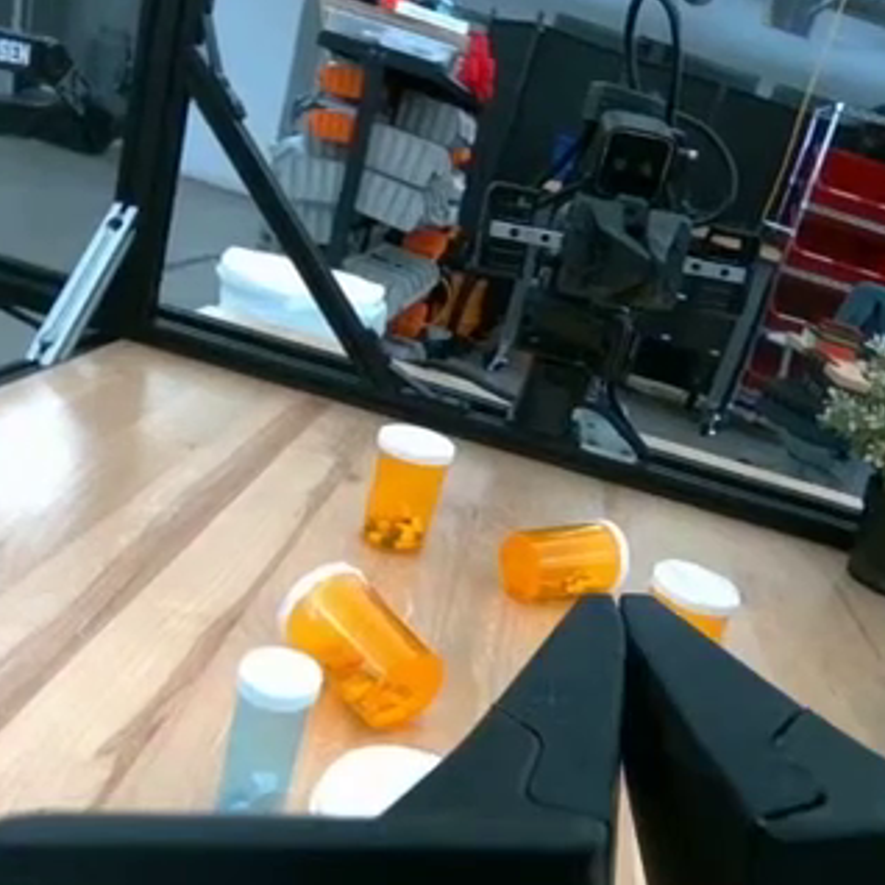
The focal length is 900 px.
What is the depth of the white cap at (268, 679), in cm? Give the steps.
Real size: about 2.6 cm
Opposite edges: (237, 679), (321, 679)
Apparent size = 321 - 237 = 84 px
Distance from the camera = focal length * real size / apparent size = 900 * 2.6 / 84 = 27.9 cm
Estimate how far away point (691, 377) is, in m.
4.766
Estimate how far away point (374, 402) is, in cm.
75.1
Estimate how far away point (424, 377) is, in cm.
84.8
